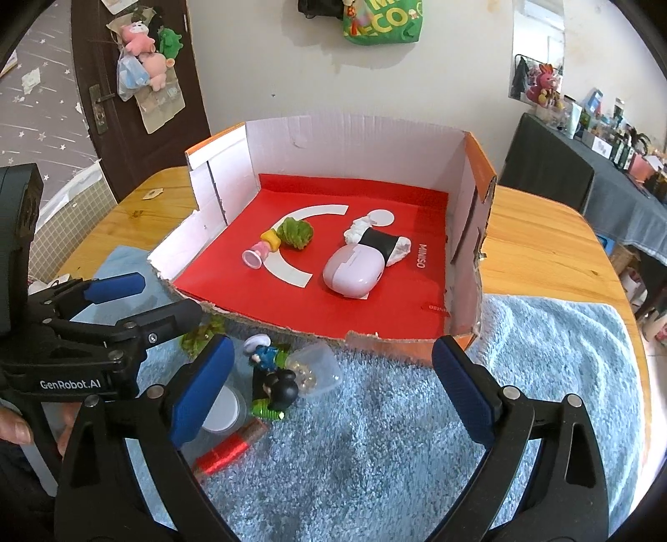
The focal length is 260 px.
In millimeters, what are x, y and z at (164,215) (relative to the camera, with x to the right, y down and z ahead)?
(-281, -86, 364)

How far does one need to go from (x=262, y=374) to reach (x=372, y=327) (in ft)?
0.284

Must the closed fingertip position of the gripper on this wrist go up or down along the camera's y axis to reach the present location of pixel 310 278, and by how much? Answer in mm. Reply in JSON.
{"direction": "up", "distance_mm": 26}

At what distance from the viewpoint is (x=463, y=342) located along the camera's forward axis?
0.427 feet

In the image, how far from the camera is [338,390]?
16.3 cm

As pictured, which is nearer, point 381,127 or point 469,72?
point 381,127

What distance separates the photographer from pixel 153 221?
0.357 metres

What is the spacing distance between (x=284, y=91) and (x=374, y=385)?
4.785 feet

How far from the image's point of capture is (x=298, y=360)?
168mm

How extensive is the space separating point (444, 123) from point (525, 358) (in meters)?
1.242

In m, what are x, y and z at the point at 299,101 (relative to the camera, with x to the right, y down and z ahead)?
(-0.174, -0.890, 1.176)

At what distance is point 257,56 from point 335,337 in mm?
1507

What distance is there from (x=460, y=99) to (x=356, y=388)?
4.270ft

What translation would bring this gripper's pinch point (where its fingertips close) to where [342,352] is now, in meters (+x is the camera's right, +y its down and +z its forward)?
(0.007, 0.027, 0.054)

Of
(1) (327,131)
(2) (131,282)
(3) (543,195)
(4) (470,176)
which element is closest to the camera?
(2) (131,282)

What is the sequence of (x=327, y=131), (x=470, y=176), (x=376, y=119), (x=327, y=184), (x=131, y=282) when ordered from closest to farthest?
(x=131, y=282)
(x=470, y=176)
(x=376, y=119)
(x=327, y=131)
(x=327, y=184)

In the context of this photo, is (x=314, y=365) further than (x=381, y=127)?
No

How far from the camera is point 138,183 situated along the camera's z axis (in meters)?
1.020

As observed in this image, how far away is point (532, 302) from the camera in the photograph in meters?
0.191

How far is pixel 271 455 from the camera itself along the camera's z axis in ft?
0.433

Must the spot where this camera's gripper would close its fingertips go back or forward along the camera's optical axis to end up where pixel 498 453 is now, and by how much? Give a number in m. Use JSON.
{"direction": "back", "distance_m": 0.088}

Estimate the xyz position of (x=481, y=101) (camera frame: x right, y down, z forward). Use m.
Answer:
(0.716, -0.785, 0.885)

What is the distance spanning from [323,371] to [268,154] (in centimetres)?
28.0

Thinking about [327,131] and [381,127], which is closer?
[381,127]

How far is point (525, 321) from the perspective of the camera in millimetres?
179

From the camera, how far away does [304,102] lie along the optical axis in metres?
1.176

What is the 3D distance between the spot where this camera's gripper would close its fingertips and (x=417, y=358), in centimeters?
6.3
